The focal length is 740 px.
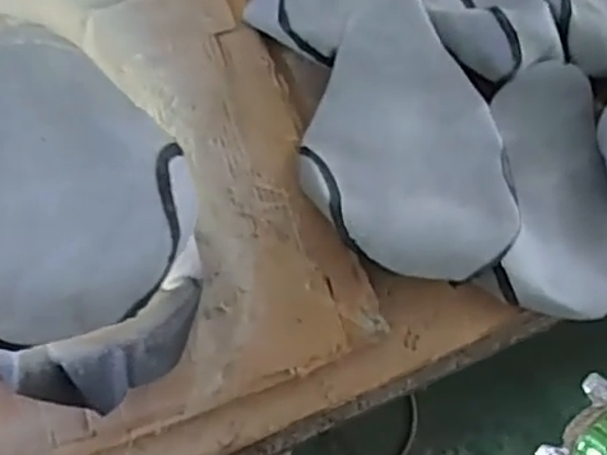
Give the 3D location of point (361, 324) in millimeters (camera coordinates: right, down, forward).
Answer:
(55, 91, 676)

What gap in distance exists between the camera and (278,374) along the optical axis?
670 mm

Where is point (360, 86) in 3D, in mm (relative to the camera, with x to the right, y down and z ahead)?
(58, -138, 743)

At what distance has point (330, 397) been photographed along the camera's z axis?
27.38 inches

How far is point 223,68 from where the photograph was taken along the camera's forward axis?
78.8 cm

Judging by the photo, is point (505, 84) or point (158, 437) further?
point (505, 84)

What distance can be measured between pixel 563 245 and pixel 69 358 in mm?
489

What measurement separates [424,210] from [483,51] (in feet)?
0.678

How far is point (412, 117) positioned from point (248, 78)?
178 mm

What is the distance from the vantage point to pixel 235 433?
0.683m

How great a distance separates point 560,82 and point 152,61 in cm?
44.1

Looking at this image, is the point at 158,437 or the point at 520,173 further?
the point at 520,173

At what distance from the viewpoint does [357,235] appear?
65.6cm

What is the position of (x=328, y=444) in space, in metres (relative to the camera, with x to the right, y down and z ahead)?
(0.049, 0.418, 1.387)

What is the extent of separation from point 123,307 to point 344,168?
27.5 cm

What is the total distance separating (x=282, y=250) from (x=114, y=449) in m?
0.242

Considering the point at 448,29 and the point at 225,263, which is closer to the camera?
the point at 225,263

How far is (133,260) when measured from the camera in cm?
53.3

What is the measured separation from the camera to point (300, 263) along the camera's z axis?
0.704m

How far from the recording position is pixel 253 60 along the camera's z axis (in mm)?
794

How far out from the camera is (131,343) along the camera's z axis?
0.609 m
